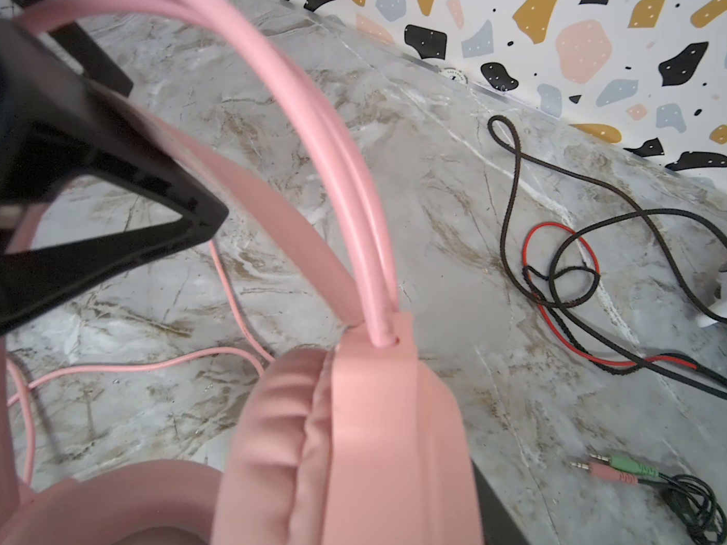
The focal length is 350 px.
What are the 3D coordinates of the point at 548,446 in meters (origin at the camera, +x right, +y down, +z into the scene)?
(0.140, 0.123, 0.265)

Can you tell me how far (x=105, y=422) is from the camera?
24.5 cm

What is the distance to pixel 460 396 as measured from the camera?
273mm

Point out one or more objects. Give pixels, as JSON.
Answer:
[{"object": "pink headset", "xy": [343, 455]}]

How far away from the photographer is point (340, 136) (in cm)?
6.6

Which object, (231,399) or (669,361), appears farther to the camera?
(669,361)

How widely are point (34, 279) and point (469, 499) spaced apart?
4.37 inches

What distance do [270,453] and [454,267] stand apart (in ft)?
0.89

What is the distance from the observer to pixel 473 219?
338 millimetres

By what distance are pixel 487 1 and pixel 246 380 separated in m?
0.43

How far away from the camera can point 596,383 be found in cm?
28.7

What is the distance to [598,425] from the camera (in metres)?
0.27

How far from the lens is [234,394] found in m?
0.26

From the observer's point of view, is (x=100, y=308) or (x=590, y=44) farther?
(x=590, y=44)

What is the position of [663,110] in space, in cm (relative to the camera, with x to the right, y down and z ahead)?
(33.2, -16.8, 37.6)

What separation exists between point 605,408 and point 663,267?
15.8 cm

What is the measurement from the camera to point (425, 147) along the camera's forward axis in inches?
14.43

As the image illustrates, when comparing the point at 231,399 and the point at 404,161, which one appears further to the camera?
the point at 404,161
